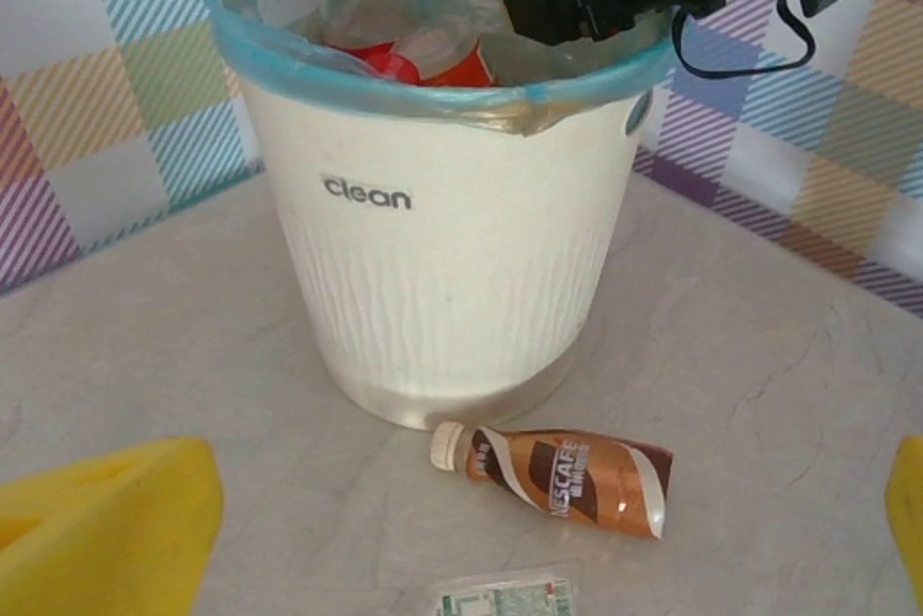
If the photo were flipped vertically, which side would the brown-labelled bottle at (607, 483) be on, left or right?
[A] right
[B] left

[A] right

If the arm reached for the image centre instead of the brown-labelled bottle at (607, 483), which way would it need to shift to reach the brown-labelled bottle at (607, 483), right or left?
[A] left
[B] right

[B] right

